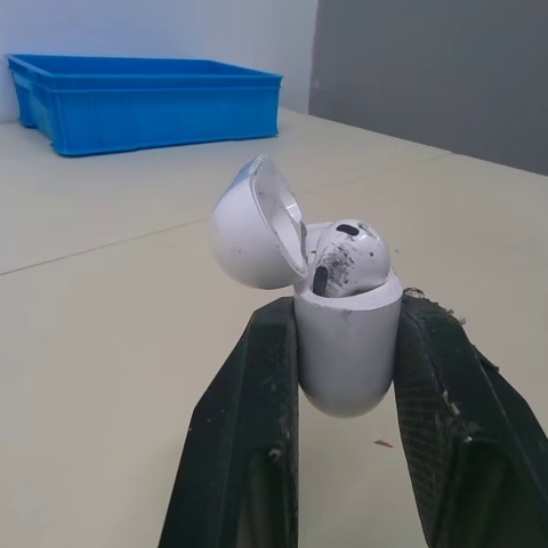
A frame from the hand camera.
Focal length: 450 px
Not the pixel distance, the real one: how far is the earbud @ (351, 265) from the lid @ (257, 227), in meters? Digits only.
0.017
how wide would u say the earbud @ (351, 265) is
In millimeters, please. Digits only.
13
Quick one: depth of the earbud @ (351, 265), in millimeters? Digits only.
77
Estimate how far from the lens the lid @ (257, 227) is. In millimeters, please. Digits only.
73
